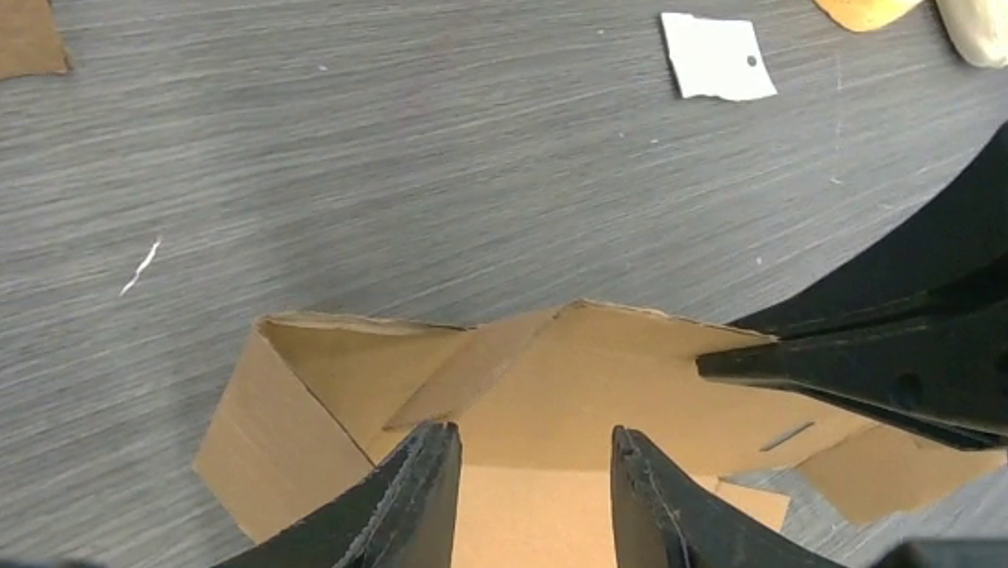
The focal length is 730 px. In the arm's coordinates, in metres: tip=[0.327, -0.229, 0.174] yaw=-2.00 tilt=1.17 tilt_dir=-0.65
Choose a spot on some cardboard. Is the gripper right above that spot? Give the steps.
Cardboard: pixel (6, 36)
Spot straight below the gripper: (350, 485)
Offset right in the picture ≈ -0.127 m
Offset up in the picture ≈ 0.139 m
Picture right, in the arm's axes = (cos(yaw), sin(yaw)) = (cos(-2.00), sin(-2.00)) = (-0.416, -0.909)
Picture up, in the arm's axes = (-sin(yaw), cos(yaw)) = (0.909, -0.416)
Move = offset right * picture right + offset up * picture up = -0.127 * (-0.416, -0.909) + 0.139 * (0.909, -0.416) = (0.179, 0.058) m
Goal = tip + move = (0.327, -0.229) + (0.179, 0.058) = (0.506, -0.171) m
Distance to move = sqrt(0.179^2 + 0.058^2) = 0.188 m
Lined up (within 0.02 m)? 0.188 >= 0.02, so no
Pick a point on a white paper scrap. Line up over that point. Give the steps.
White paper scrap: pixel (714, 54)
Spot straight below the gripper: (350, 485)
Offset right in the picture ≈ 0.188 m
Offset up in the picture ≈ 0.250 m
Picture right, in the arm's axes = (cos(yaw), sin(yaw)) = (cos(-2.00), sin(-2.00)) = (-0.416, -0.909)
Picture up, in the arm's axes = (-sin(yaw), cos(yaw)) = (0.909, -0.416)
Move = offset right * picture right + offset up * picture up = 0.188 * (-0.416, -0.909) + 0.250 * (0.909, -0.416) = (0.149, -0.275) m
Goal = tip + move = (0.327, -0.229) + (0.149, -0.275) = (0.476, -0.504) m
Distance to move = sqrt(0.149^2 + (-0.275)^2) = 0.313 m
Lined up to begin with (within 0.02 m)? 0.313 >= 0.02, so no
